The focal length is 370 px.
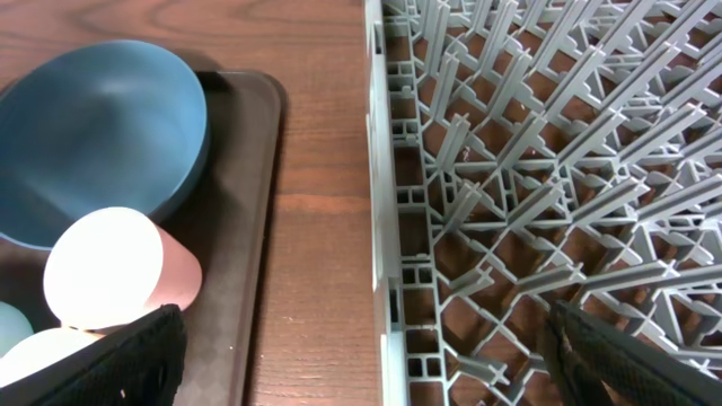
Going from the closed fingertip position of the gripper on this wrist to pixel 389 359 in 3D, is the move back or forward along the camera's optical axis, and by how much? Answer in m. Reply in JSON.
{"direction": "forward", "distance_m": 0.097}

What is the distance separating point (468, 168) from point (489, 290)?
0.341ft

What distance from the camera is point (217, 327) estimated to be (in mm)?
298

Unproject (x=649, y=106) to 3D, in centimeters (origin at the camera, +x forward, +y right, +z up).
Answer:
(32.6, 26.2, 8.5)

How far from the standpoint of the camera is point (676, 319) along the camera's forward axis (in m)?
0.269

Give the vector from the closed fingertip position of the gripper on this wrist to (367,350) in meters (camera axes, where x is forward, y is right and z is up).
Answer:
(0.195, 0.008, -0.083)

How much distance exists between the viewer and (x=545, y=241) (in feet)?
0.959

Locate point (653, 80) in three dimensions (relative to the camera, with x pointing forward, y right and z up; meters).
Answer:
(0.338, 0.276, 0.113)

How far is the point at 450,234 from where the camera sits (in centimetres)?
30.5

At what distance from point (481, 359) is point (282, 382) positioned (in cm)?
15.3

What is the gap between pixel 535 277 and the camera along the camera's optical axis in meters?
0.281

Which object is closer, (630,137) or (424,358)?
(424,358)

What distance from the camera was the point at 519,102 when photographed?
351 millimetres

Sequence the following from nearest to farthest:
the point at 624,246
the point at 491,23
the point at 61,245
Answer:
the point at 61,245 → the point at 624,246 → the point at 491,23

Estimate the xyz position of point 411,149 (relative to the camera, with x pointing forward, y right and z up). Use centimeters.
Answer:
(33.4, 4.9, 4.7)

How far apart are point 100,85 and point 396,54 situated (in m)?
0.295

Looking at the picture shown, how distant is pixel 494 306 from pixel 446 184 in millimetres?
106

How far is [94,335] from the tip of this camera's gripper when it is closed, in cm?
20.5

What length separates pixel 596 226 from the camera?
11.88 inches

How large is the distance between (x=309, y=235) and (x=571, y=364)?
0.838 feet

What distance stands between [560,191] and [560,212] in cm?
5.5

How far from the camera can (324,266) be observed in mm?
314

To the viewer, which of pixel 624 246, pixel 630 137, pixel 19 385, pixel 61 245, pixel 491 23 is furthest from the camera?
pixel 491 23

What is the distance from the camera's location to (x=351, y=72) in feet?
1.252

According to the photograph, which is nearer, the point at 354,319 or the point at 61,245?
the point at 61,245

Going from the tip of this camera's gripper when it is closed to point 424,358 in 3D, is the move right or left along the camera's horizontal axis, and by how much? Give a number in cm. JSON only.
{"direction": "right", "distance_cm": 5.0}

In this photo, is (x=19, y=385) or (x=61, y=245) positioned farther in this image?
(x=61, y=245)
